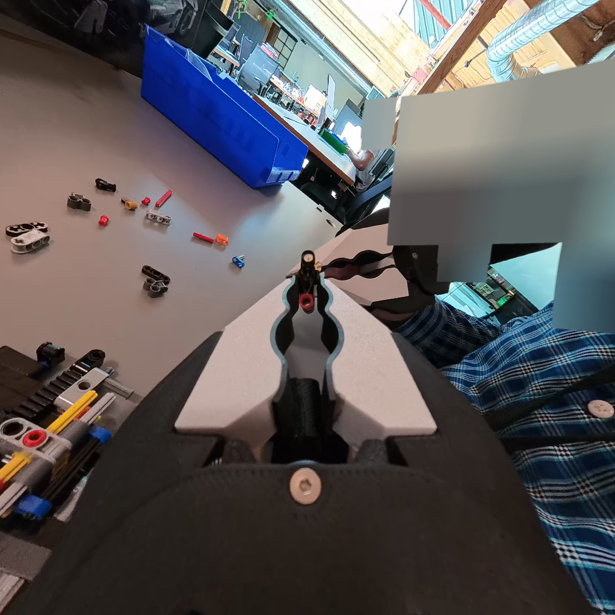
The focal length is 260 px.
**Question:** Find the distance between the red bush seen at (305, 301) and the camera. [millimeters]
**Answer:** approximately 149 millimeters

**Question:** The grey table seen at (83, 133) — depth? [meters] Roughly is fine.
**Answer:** approximately 0.30 meters

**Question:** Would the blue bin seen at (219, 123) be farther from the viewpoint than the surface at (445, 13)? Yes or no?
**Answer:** no

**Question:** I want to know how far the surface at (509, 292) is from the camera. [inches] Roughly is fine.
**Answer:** approximately 177 inches

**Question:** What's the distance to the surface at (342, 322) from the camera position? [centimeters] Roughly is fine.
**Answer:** approximately 10 centimeters

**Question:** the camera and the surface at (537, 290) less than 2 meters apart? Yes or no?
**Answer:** no

